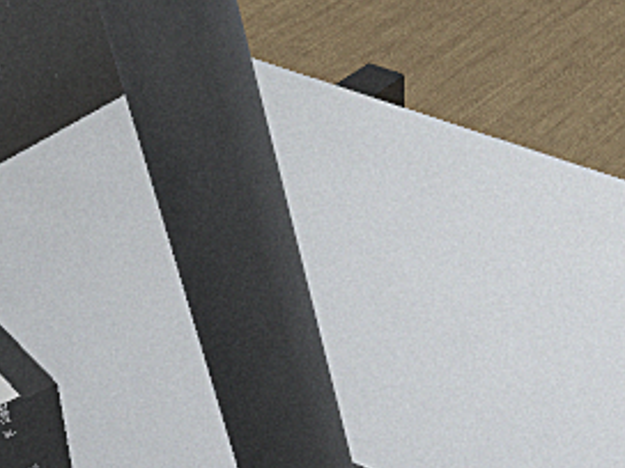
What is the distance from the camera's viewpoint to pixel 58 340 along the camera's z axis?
0.874 meters

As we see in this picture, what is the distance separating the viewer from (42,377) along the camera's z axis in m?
0.394

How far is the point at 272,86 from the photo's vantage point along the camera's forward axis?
1.124m

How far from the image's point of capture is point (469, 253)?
92.6 cm
